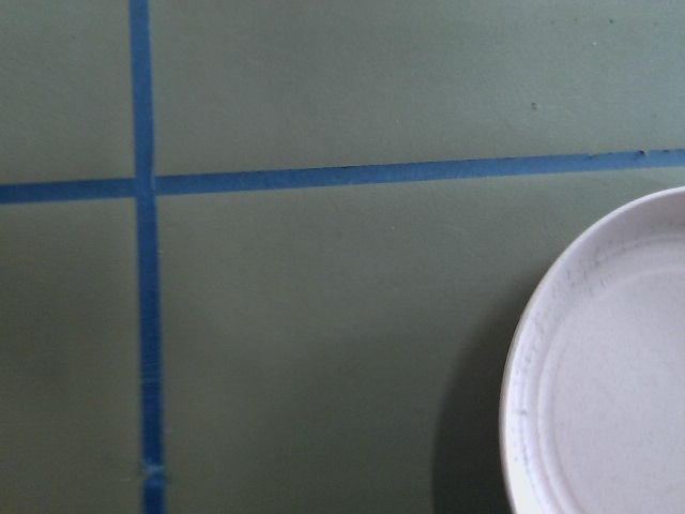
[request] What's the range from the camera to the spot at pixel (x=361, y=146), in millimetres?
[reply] 258 millimetres
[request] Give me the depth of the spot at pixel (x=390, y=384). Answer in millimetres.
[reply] 247 millimetres
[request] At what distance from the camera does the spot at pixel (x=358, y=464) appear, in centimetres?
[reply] 24.1 centimetres
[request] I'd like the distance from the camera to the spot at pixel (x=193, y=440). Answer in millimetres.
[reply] 234 millimetres
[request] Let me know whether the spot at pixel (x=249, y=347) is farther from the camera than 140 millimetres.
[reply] Yes
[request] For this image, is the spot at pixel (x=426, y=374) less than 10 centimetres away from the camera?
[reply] No
